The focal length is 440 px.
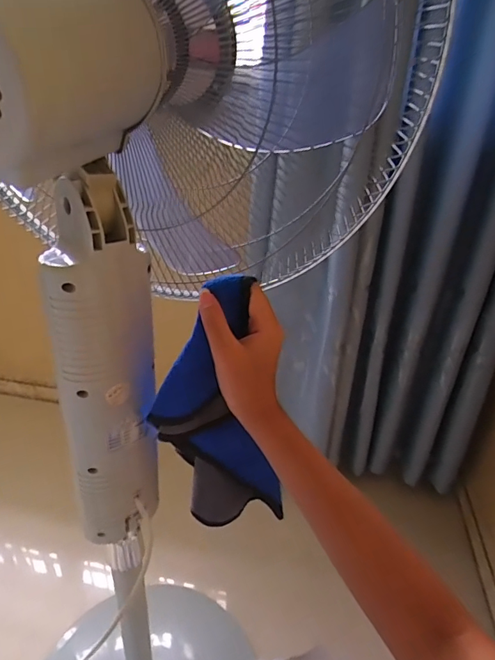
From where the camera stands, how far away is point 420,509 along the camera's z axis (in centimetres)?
116.0

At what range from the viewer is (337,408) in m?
1.077

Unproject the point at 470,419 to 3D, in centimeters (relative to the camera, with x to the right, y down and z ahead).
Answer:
(56.0, 22.6, 110.5)

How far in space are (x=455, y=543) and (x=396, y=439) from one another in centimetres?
28.0

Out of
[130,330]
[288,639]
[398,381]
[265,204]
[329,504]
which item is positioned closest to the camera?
[329,504]

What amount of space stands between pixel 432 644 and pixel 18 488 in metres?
1.837

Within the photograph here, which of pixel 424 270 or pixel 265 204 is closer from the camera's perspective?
pixel 265 204

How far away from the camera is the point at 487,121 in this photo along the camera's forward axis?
873mm

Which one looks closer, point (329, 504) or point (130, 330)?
point (329, 504)

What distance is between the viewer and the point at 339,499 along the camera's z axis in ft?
1.161

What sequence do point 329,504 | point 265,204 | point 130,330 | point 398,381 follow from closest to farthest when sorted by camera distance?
1. point 329,504
2. point 130,330
3. point 265,204
4. point 398,381

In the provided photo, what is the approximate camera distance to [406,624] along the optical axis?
31.8cm

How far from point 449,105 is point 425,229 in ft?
0.874

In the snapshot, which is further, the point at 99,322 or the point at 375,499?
the point at 375,499

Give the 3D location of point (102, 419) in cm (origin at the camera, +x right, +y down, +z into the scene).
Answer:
(-14.0, 8.7, 42.4)

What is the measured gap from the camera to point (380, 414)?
114.5 cm

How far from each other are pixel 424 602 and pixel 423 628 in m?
0.018

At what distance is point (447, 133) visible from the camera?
3.106ft

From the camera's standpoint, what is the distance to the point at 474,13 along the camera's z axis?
878 mm

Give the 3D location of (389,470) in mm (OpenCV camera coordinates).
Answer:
(383, 379, 1189)

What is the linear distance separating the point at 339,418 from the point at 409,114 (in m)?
0.833

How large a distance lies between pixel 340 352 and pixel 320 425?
7.56 inches

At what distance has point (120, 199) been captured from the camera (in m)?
0.361
